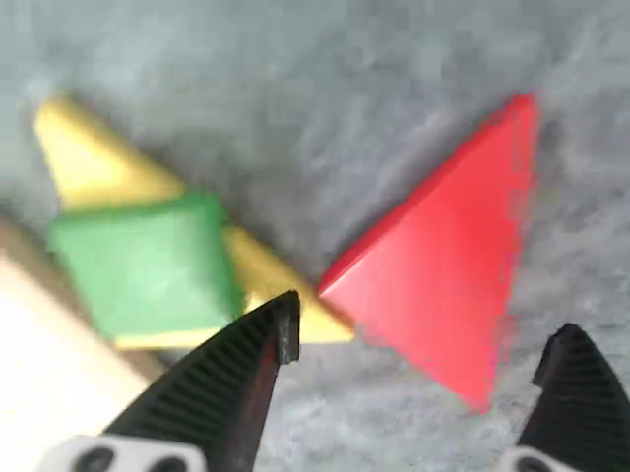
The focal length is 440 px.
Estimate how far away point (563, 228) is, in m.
0.117
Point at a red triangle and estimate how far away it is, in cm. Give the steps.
Position in the image: (425, 279)
Edge pixels: (398, 350), (533, 161)
Apparent size = √((533 - 398)² + (350 - 161)²) = 232 px
True size ≈ 6.4 cm
Distance = focal length · true size / apparent size = 440 · 6.4 / 232 = 12.1 cm
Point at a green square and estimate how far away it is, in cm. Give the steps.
Position in the image: (150, 265)
Edge pixels: (74, 281), (229, 256)
Apparent size = √((229 - 74)² + (281 - 256)²) = 157 px
True size ≈ 3.7 cm
Distance = focal length · true size / apparent size = 440 · 3.7 / 157 = 10.4 cm
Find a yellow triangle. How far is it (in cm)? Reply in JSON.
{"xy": [96, 171], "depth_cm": 9.8}
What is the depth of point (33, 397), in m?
0.148
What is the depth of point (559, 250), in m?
0.120
